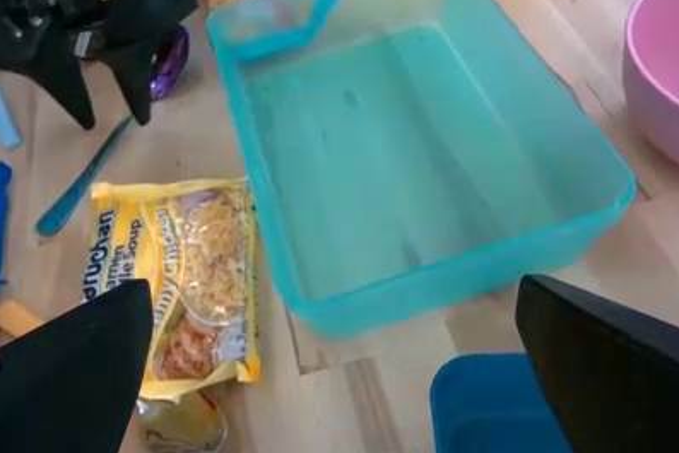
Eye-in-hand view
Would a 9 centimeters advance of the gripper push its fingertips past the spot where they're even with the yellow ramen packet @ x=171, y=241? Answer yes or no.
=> No.
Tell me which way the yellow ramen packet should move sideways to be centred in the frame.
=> right
